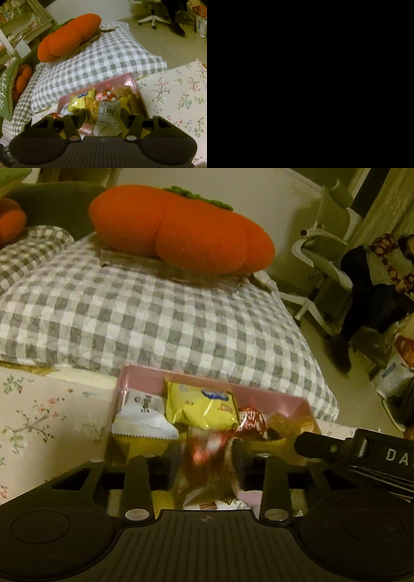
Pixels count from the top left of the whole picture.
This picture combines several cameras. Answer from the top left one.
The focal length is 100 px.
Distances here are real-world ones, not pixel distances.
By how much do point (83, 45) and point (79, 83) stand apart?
0.175m

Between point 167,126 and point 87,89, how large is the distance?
9.81 inches

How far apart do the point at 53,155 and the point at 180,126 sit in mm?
244

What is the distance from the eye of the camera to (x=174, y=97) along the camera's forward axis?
7.94 inches

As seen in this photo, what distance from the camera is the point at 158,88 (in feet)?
0.781

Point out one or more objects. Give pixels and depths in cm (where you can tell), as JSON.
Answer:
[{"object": "pink cardboard box", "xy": [130, 77]}, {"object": "orange-and-clear packet", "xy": [105, 110]}, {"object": "grey checked cushion", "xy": [103, 55], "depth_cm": 30.5}]

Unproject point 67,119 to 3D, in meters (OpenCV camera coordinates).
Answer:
(-0.033, 0.030, 0.083)

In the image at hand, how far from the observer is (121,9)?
1420 millimetres

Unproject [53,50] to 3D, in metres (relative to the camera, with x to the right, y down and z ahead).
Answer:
(-0.195, -0.147, 0.331)

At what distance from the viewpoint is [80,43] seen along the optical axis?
36.7 cm

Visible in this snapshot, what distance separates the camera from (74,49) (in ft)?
1.243

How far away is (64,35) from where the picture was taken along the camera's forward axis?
31.0 cm

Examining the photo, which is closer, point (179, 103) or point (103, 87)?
point (179, 103)

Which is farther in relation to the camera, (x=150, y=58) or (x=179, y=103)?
(x=150, y=58)

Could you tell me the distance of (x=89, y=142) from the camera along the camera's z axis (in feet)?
0.171

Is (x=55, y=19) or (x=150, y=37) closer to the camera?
(x=150, y=37)

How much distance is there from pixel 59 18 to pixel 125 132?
222.9 centimetres

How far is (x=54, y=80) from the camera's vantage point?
34.5 centimetres
